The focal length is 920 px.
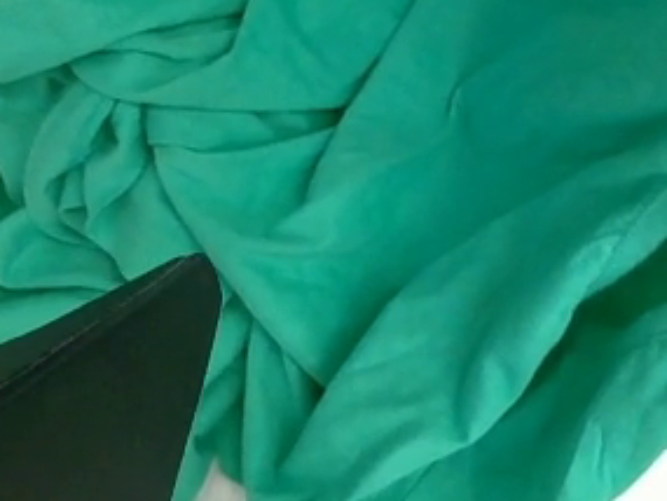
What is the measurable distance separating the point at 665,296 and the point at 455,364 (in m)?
0.079

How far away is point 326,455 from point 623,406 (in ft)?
0.347

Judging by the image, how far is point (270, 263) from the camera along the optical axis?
1.062ft

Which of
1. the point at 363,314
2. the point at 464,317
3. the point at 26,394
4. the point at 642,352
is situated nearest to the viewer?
the point at 26,394

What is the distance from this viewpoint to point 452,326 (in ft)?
0.998

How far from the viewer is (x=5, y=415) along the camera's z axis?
0.308 ft

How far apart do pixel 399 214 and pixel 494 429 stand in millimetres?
82

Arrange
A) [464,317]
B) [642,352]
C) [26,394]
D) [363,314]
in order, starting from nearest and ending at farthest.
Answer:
[26,394]
[642,352]
[464,317]
[363,314]

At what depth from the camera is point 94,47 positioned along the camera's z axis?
31.3cm

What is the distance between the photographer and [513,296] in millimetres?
281

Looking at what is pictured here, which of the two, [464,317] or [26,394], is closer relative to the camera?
[26,394]

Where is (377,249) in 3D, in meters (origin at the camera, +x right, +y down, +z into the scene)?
(0.016, -0.001, 0.328)

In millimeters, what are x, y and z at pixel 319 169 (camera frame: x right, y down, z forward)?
(-4, -29, 330)

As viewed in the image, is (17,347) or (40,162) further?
(40,162)

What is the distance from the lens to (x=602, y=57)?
0.837 feet

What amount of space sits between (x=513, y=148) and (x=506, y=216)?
0.91 inches

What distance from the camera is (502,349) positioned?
0.281 meters

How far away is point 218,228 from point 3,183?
0.094m

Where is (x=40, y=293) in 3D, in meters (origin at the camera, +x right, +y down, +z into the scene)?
(-0.102, 0.014, 0.351)

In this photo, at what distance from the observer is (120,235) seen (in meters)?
0.331

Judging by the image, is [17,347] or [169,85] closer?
[17,347]

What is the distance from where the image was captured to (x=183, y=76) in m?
0.311

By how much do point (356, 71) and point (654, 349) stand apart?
155 millimetres
